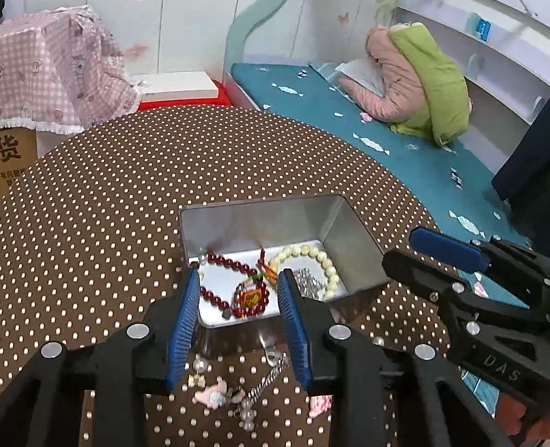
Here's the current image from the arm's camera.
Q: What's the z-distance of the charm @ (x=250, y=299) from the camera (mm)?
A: 228 millimetres.
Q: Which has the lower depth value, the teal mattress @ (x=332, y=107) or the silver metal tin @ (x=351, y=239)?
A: The silver metal tin.
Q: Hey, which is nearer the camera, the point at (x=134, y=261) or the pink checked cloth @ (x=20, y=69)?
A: The point at (x=134, y=261).
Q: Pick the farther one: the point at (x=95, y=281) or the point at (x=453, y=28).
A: The point at (x=453, y=28).
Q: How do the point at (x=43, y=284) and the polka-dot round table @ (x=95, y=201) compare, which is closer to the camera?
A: The point at (x=43, y=284).
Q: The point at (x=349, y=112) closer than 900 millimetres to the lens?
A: No.
